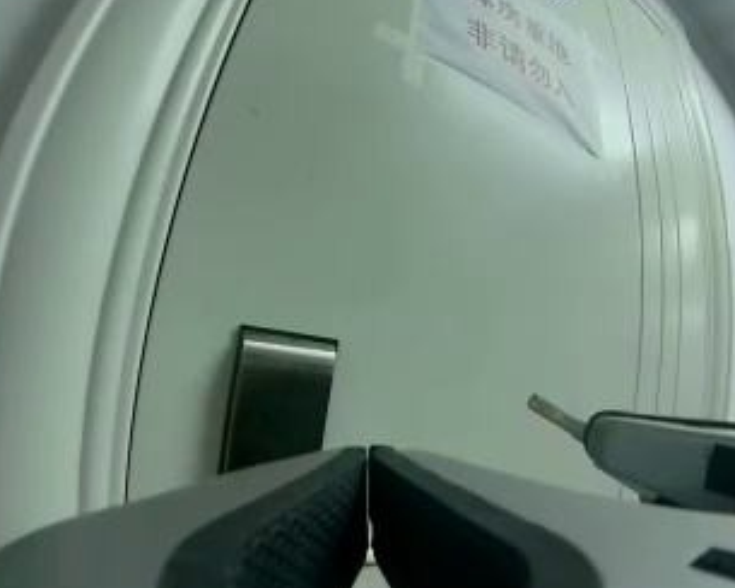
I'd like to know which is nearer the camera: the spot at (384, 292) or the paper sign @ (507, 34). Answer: the spot at (384, 292)
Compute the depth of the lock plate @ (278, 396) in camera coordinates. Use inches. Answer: approx. 9.0 inches
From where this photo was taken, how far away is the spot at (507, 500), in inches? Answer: approx. 2.8 inches
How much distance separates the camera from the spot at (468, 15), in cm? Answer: approx. 34.4 centimetres
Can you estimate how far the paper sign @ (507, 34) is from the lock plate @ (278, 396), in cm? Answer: approx. 46.8 centimetres
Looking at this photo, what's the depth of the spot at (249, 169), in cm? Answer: approx. 23.9 centimetres
